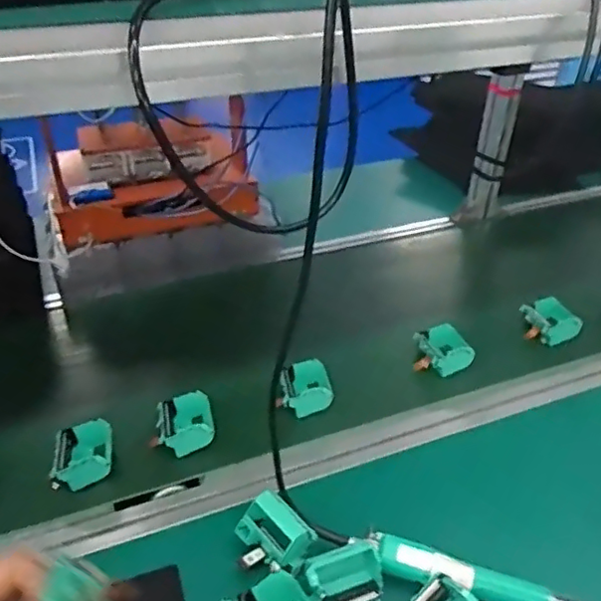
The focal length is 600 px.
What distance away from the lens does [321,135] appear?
40.1 cm

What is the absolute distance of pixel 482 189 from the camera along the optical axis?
47.21 inches

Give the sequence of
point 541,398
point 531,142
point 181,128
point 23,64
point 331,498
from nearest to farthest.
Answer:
1. point 23,64
2. point 331,498
3. point 541,398
4. point 181,128
5. point 531,142

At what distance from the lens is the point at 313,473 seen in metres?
0.702

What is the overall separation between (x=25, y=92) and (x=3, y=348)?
824 mm

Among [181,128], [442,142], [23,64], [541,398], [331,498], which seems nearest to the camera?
[23,64]

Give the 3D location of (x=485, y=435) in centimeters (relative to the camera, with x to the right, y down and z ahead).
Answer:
(23.2, 16.9, 75.7)

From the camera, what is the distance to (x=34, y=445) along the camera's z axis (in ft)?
2.467

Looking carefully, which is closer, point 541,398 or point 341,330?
point 541,398

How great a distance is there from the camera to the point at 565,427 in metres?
0.758

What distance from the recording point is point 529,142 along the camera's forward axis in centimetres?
117.9

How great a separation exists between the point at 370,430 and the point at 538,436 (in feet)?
0.689

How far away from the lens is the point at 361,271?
119.1 cm

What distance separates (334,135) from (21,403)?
0.814 meters

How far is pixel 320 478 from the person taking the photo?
701mm

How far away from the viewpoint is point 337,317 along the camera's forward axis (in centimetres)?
119.6

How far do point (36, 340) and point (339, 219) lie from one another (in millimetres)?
769

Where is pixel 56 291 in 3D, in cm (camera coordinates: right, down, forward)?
(-40.3, -1.6, 99.2)

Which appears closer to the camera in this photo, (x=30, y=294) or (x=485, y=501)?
(x=485, y=501)

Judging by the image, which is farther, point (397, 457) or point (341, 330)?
point (341, 330)

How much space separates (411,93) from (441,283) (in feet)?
1.573

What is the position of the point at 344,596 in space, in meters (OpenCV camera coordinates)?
(0.042, 0.281, 0.571)

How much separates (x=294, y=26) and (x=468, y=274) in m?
0.852
